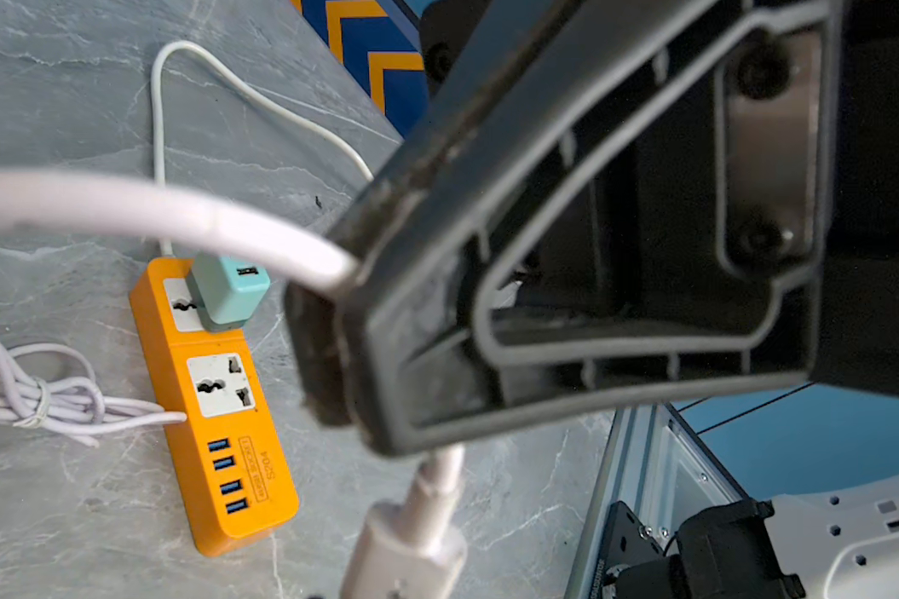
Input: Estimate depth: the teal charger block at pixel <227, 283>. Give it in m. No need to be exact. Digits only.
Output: 0.31
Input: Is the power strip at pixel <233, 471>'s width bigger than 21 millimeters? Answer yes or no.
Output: Yes
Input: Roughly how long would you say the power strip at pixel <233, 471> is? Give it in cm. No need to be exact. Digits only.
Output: 16
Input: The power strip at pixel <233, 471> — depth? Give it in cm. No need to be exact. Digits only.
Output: 30
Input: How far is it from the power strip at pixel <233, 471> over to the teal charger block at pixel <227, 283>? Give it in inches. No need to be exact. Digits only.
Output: 4
